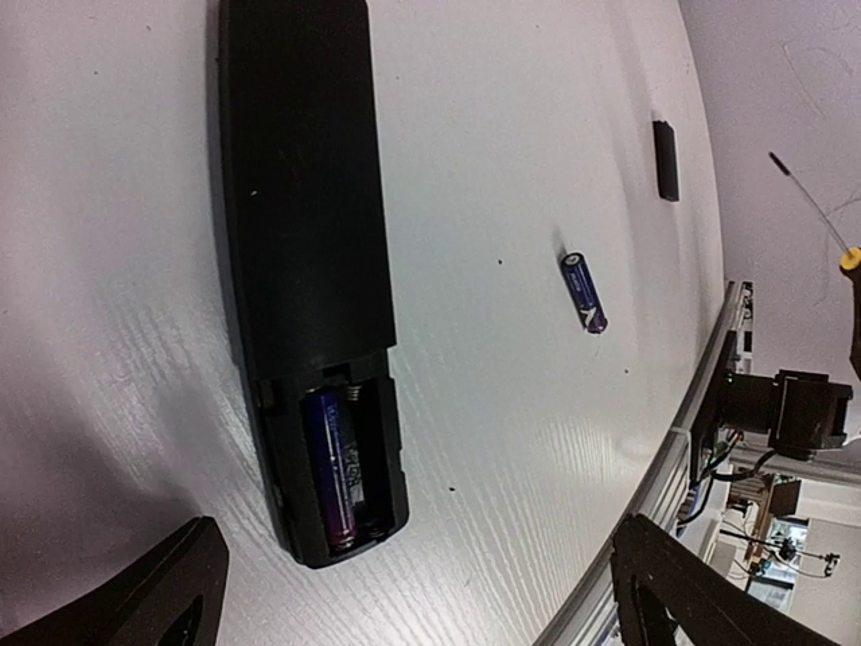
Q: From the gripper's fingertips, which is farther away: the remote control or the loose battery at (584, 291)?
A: The loose battery
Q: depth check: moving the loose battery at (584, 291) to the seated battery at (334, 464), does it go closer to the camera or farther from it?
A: Closer
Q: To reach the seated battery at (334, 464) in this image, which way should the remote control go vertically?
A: Down
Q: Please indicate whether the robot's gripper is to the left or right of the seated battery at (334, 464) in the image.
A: Right
